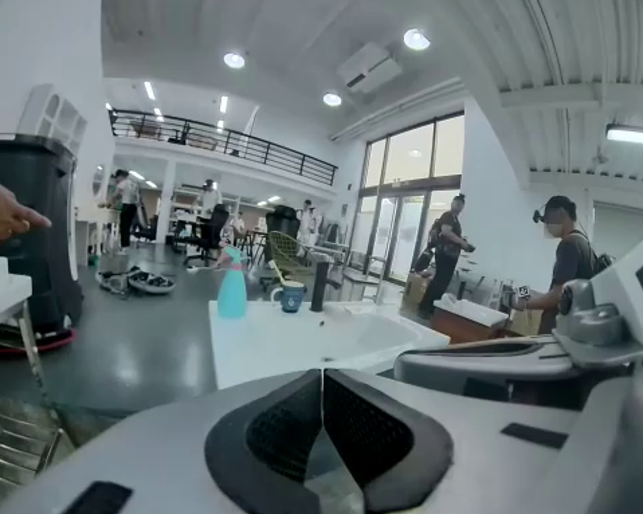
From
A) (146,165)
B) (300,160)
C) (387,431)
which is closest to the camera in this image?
(387,431)

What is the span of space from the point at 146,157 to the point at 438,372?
6620mm

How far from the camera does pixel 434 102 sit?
3782mm

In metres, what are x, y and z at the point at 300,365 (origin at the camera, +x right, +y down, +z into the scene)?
(-0.041, 0.207, 0.353)

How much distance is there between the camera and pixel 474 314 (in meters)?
1.108

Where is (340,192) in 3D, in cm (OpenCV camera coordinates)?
(64.3, -222.0, 681.0)

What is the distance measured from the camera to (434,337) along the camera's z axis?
1.953 feet

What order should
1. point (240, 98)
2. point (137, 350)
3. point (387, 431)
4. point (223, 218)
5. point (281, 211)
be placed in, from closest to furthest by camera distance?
point (387, 431), point (137, 350), point (281, 211), point (223, 218), point (240, 98)

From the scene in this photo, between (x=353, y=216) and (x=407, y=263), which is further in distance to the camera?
(x=353, y=216)

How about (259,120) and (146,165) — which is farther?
(259,120)

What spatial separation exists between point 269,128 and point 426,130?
177.48 inches

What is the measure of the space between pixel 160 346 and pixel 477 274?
13.562 feet

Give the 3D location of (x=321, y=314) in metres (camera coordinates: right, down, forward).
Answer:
(0.000, 0.199, 0.678)

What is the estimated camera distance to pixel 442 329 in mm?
1206

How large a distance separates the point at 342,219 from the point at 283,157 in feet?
8.991

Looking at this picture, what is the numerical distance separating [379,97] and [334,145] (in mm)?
2353

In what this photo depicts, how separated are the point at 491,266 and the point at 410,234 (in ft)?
7.216

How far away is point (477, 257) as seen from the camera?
119.53 inches

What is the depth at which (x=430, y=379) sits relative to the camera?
102mm

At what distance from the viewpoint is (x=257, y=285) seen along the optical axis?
2.620 meters

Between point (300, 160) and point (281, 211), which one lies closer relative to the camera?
point (281, 211)

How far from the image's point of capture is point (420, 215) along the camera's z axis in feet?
14.998

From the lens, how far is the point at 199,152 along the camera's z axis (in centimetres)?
469.1
